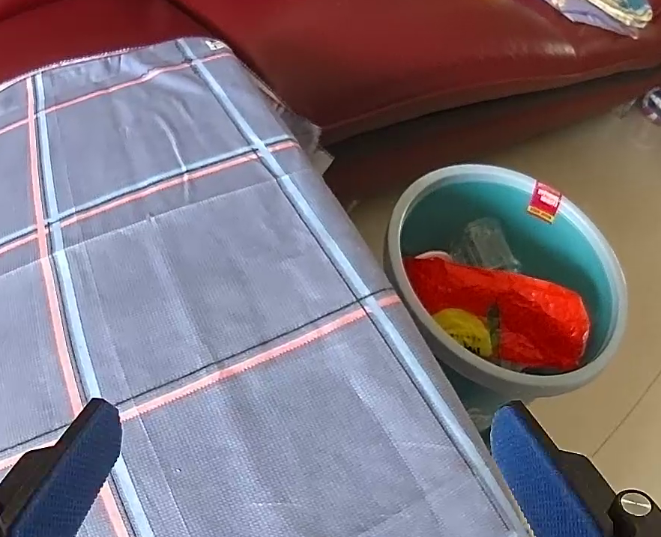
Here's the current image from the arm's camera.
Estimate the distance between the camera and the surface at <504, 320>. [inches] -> About 15.4 inches
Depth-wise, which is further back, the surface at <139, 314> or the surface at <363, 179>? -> The surface at <363, 179>
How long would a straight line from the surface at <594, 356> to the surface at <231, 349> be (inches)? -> About 11.6 inches
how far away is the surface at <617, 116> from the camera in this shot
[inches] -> About 55.7 inches
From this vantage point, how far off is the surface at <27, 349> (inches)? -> About 8.7 inches
